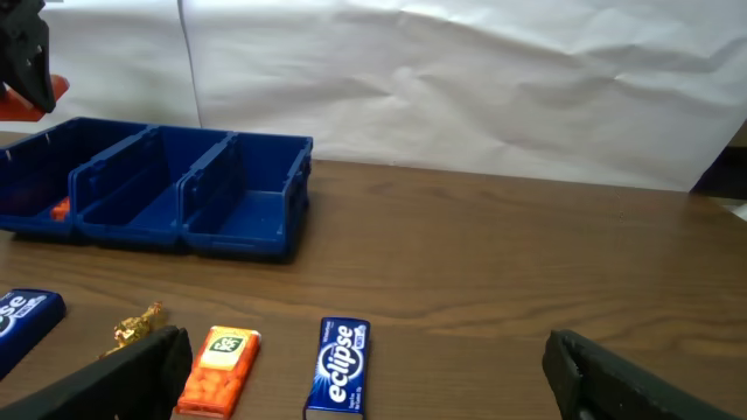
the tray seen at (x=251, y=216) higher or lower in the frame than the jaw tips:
higher
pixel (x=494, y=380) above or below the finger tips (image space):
below
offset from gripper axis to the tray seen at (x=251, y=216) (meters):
left by 0.147, down by 0.142
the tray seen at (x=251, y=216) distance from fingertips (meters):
0.379
